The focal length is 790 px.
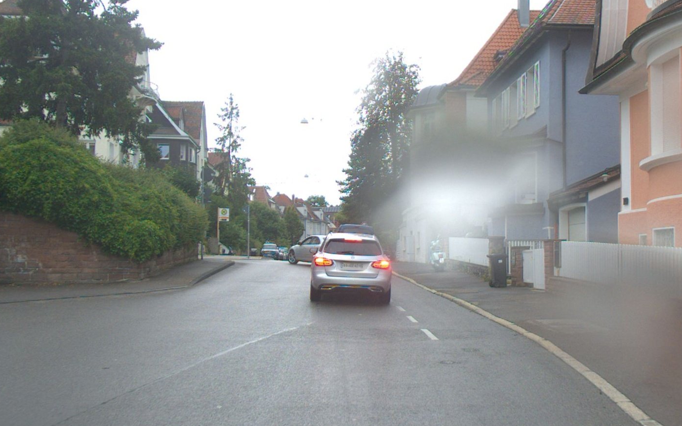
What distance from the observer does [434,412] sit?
6.65 metres

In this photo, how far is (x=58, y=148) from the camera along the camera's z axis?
75.4ft

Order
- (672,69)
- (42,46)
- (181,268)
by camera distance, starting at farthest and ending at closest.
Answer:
(42,46) > (181,268) > (672,69)

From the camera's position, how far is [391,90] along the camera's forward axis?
53162mm

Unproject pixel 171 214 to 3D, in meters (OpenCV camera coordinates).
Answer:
(-5.10, 0.05, 24.16)

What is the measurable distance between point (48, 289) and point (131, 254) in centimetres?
275

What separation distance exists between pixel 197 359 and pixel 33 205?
1448 centimetres

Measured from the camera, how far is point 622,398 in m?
7.09

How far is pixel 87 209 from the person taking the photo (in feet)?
73.0

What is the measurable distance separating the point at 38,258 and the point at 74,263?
1014 millimetres

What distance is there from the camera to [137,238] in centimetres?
2235

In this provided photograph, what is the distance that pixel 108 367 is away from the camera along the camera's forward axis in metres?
8.84

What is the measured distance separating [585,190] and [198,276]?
38.4 feet

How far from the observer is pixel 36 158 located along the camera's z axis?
22.0 m

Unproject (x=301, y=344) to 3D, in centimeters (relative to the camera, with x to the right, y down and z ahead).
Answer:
(-55, 172, 1085)

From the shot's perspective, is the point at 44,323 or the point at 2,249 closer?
the point at 44,323

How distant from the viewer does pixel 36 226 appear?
22.6m

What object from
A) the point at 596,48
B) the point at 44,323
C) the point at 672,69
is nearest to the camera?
the point at 44,323

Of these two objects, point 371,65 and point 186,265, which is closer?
point 186,265

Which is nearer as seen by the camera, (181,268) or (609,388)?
(609,388)

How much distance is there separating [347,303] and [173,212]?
9.60 meters

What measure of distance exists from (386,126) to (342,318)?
3859 centimetres

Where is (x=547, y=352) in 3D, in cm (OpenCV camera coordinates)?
(271, 175, 1020)
